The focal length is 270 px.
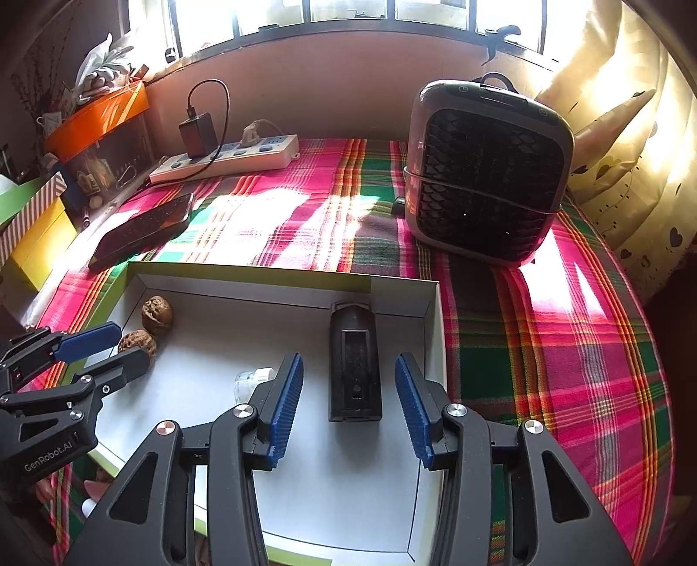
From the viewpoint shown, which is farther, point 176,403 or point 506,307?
point 506,307

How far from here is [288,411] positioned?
0.293ft

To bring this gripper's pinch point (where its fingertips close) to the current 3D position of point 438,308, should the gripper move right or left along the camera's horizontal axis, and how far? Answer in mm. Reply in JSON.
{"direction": "right", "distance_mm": 47}

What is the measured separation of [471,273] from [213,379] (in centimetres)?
19.8

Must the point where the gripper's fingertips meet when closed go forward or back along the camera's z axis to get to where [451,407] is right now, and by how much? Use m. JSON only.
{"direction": "back", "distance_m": 0.051}

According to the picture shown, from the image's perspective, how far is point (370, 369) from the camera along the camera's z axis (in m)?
0.128

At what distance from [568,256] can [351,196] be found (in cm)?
24.3

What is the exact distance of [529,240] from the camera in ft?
0.516

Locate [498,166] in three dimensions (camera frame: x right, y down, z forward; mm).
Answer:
(94, -78, 134)

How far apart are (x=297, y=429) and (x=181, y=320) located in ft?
0.394

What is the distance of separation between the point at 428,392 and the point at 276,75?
516 mm

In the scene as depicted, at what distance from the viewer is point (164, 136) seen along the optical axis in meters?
0.431

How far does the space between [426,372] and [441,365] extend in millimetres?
30

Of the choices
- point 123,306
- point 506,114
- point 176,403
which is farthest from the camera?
point 123,306

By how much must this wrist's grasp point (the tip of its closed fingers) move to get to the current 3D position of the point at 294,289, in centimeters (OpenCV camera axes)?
(-3.3, -3.8, 3.4)

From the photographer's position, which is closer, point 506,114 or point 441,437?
point 441,437

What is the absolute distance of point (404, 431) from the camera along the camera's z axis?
125mm

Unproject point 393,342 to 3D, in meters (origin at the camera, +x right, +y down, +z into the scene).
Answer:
(0.028, 0.030, 0.159)

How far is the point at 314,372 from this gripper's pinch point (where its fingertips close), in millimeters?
29

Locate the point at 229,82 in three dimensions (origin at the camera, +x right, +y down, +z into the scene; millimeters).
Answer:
(-220, -398, 354)

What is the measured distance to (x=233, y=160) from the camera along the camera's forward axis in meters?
0.314

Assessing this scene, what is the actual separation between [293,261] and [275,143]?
0.741ft

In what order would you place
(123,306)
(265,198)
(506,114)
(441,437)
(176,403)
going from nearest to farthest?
(441,437)
(506,114)
(176,403)
(123,306)
(265,198)

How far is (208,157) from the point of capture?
12.99 inches

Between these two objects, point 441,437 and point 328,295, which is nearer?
point 441,437

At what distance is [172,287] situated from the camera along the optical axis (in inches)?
7.30

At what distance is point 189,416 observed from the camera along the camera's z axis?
13.0cm
